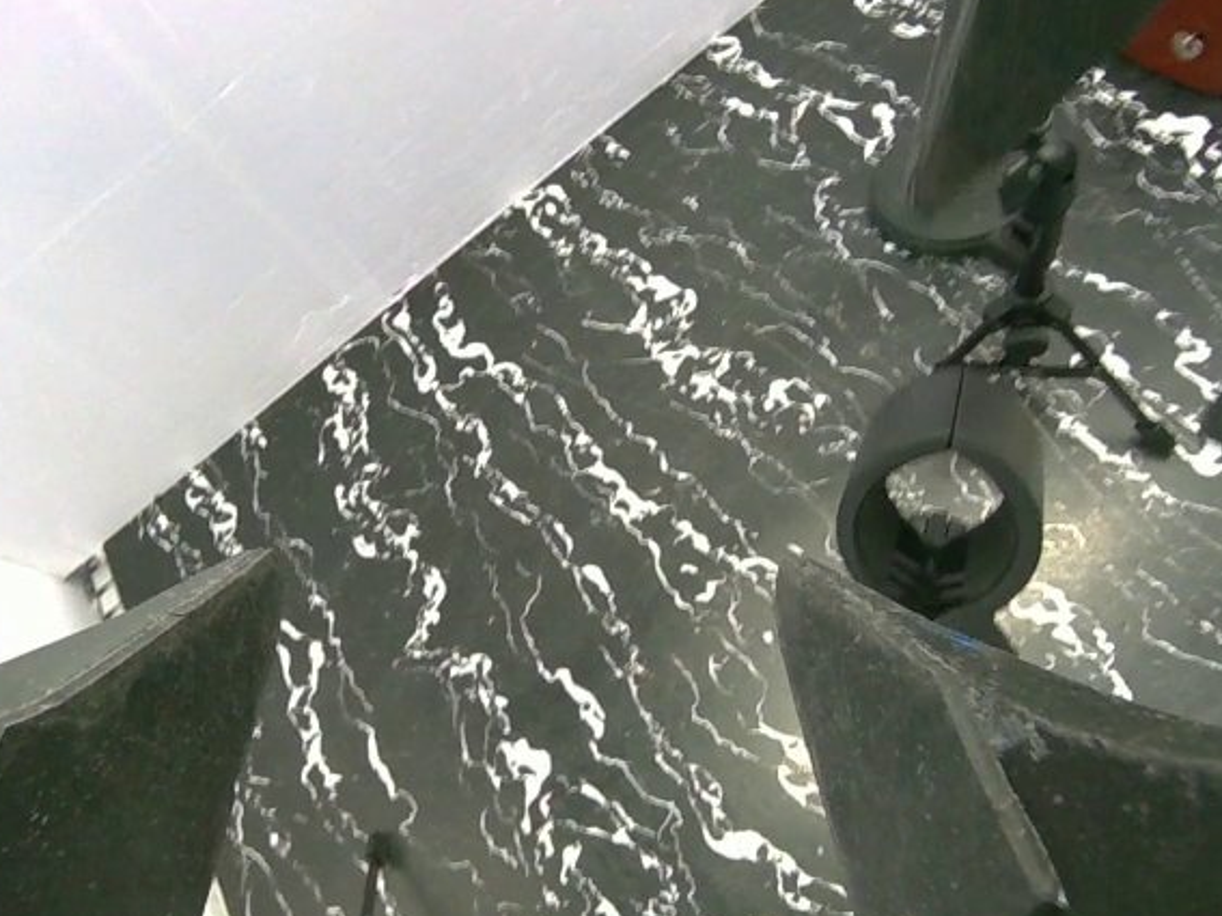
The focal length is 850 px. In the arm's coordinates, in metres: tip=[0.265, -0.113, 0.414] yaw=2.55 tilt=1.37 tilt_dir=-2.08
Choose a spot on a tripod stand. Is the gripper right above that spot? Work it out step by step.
Tripod stand: at (1031, 311)
Where the gripper would land: (777, 807)
Error right in the image: about 0.174 m
Error up in the image: about 0.235 m
Image right, in the arm's axes = (cos(yaw), sin(yaw)) = (cos(2.55), sin(2.55)) = (-0.830, 0.558)
Image up, in the arm's axes = (-sin(yaw), cos(yaw)) = (-0.558, -0.830)
Move = error right * image right + error up * image up = 0.174 * (-0.830, 0.558) + 0.235 * (-0.558, -0.830) = (-0.276, -0.098) m
Target = tip + move = (0.265, -0.113) + (-0.276, -0.098) = (-0.011, -0.211) m
Length of the move = sqrt((-0.276)^2 + (-0.098)^2) = 0.293 m
Lined up (within 0.02 m)? 0.293 >= 0.02, so no
